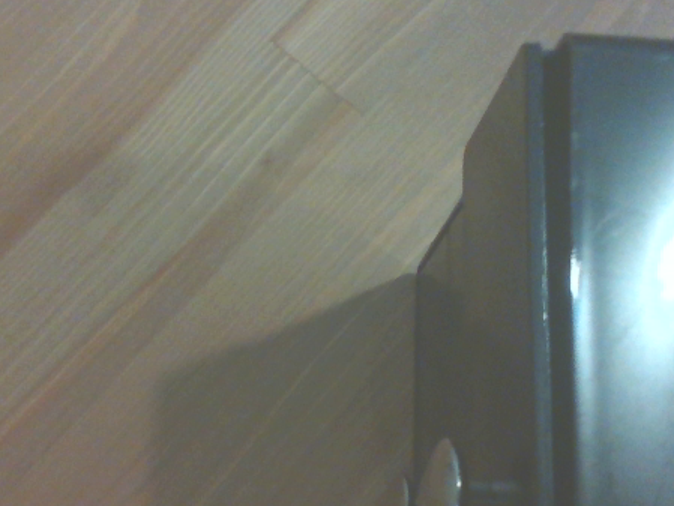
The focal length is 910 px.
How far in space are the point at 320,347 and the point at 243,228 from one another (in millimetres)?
50

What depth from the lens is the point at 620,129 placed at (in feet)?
0.509

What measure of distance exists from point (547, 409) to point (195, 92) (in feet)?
0.725

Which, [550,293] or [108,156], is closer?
[550,293]

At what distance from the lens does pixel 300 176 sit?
0.328m

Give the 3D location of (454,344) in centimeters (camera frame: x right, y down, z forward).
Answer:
(2.9, 2.3, 22.5)

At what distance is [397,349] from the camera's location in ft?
1.024

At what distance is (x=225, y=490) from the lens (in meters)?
0.295

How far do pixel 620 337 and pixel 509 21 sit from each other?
0.744ft

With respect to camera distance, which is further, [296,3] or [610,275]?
[296,3]

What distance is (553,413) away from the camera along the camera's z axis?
14.9cm

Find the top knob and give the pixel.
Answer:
(440,487)

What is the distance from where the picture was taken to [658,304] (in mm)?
150

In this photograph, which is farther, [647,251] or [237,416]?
[237,416]

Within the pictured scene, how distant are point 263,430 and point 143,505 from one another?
0.046 m

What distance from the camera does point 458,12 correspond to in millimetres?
350

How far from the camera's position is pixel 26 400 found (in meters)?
0.298

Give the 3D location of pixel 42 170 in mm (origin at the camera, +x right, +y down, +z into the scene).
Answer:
(-105, -29, 321)
